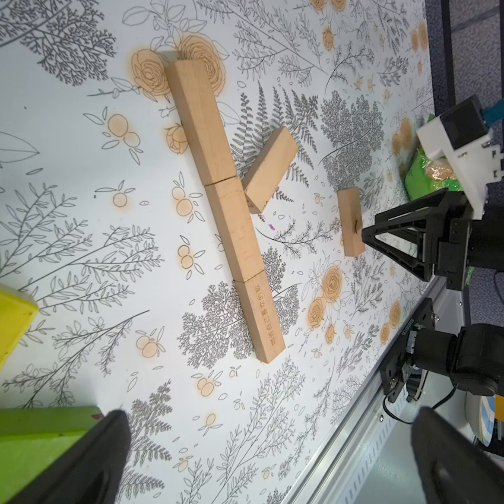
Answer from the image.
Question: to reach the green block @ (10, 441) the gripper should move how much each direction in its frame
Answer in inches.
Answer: left 4.4, then down 1.4, then forward 0.7

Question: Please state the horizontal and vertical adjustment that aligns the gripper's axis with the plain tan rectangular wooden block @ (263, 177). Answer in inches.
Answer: left 0.1, then up 1.4

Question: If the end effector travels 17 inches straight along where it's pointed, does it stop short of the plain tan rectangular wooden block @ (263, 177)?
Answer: No

